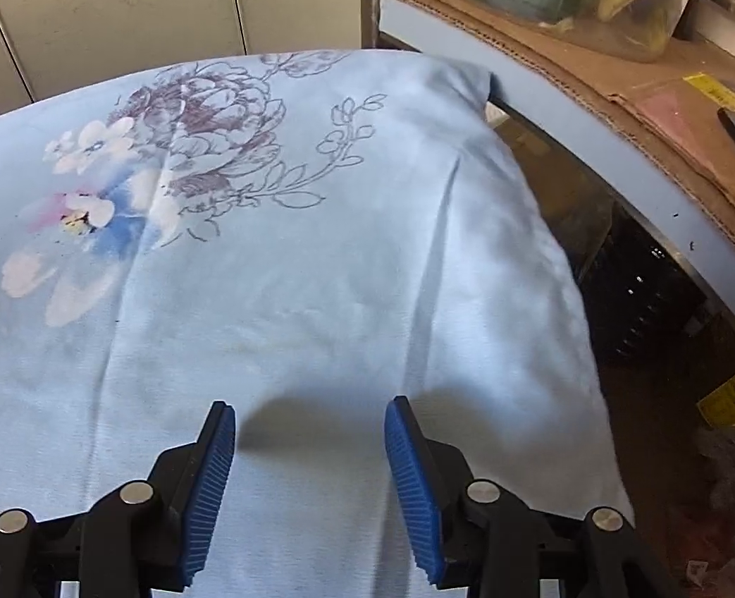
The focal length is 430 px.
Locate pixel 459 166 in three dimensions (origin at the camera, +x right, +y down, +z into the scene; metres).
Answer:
(0.042, -0.058, 0.182)

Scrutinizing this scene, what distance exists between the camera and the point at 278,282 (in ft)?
0.52

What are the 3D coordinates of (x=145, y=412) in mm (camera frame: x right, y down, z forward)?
(-73, 38, 127)

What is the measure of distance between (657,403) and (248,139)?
553 mm

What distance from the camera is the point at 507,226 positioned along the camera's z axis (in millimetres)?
165

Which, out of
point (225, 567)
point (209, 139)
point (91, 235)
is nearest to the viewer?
point (225, 567)

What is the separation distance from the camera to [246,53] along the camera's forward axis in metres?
0.70

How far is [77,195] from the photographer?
0.19 metres

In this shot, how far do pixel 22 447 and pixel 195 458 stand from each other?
0.09 meters

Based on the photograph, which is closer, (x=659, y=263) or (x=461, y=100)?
(x=461, y=100)

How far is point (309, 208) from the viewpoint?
179mm

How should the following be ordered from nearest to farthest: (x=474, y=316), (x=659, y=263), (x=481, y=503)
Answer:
(x=481, y=503), (x=474, y=316), (x=659, y=263)

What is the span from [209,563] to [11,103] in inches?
30.72

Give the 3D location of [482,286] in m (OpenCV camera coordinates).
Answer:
(0.041, -0.004, 0.151)

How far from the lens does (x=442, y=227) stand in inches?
6.61

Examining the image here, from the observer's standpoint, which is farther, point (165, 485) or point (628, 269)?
point (628, 269)

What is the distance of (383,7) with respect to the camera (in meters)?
0.29

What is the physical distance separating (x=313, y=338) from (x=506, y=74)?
200 millimetres

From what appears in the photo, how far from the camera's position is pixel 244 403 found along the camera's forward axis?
13.1 centimetres

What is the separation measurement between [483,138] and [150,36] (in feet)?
2.20

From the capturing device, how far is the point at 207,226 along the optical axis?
6.84 inches

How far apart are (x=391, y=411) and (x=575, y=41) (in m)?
0.24

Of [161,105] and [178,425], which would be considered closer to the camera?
[178,425]
